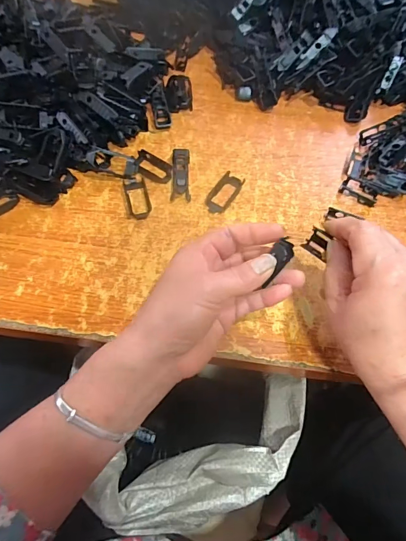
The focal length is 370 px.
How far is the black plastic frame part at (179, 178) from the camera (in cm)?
39.1
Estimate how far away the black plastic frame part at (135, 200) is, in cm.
38.1
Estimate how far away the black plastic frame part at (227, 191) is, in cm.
38.8
